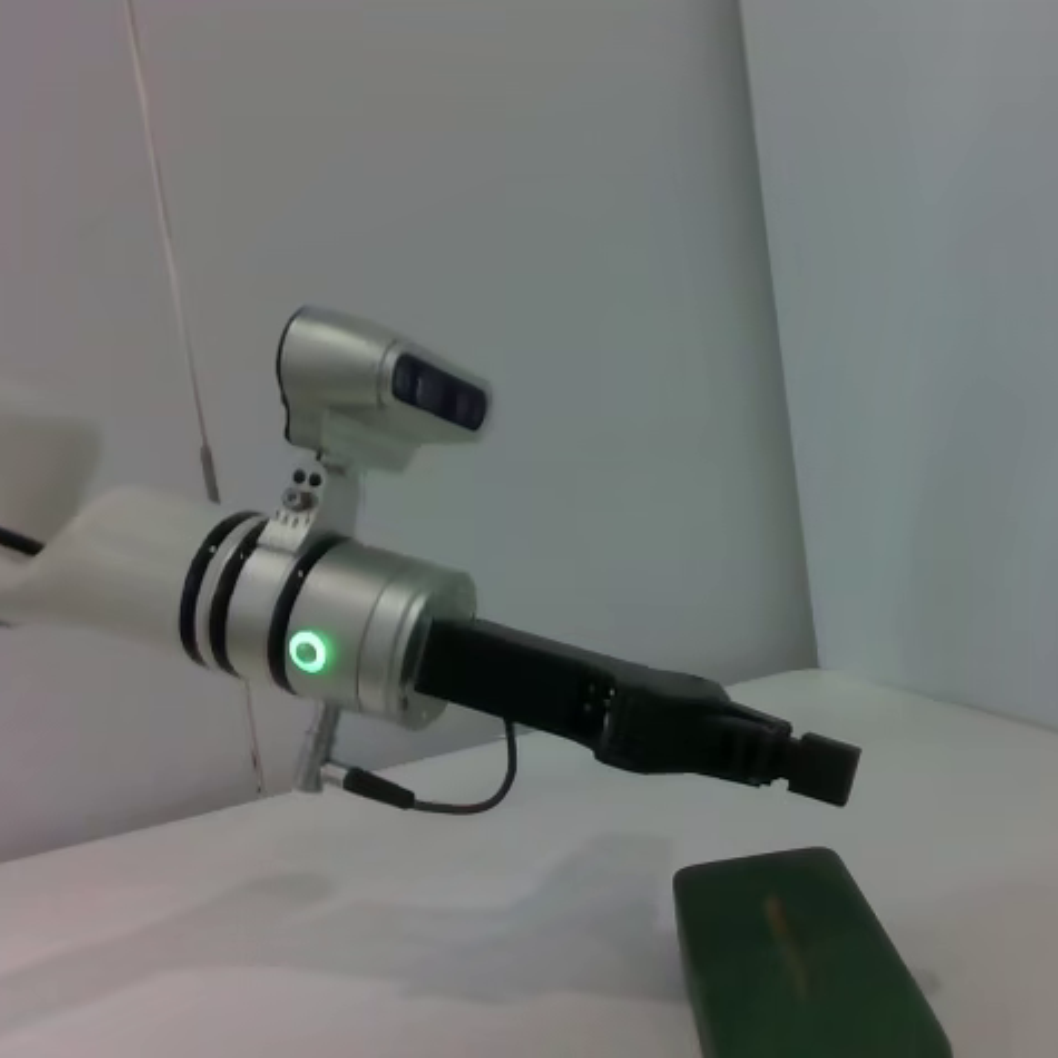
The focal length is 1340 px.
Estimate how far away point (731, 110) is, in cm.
91.6
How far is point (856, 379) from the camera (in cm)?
86.3
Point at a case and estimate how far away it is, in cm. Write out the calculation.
Pixel: (805, 970)
Endpoints: (683, 978), (895, 950)
Span in the image = sqrt((895 - 683)^2 + (978 - 950)^2) = 214 px
Physical span: about 6.9 cm
Depth = focal length * physical span / span in the image = 1340 * 6.9 / 214 = 43.2 cm
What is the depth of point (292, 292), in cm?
79.0
